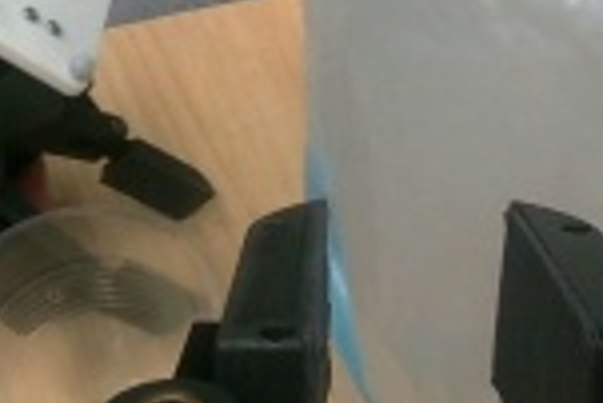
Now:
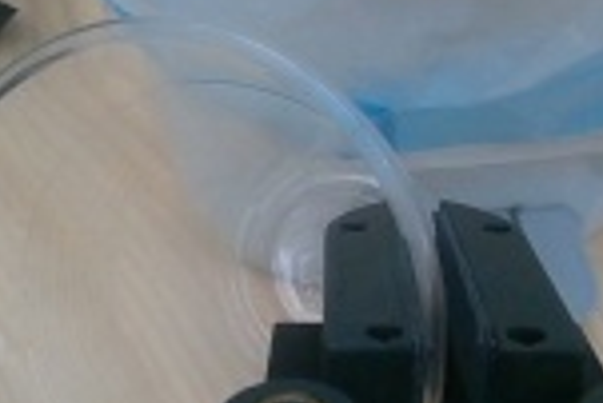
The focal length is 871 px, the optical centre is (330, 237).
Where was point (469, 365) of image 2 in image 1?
on the gripper
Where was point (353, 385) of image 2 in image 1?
on the gripper
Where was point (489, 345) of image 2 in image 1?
on the gripper
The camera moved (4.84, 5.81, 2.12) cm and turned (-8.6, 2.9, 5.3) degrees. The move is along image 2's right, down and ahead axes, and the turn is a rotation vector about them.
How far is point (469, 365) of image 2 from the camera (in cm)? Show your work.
Same point in image 1: it moves with the camera, so can't triangulate
Depth ~ 8.5 cm
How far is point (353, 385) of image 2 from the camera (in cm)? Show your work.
Same point in image 1: it moves with the camera, so can't triangulate
Depth ~ 8.0 cm
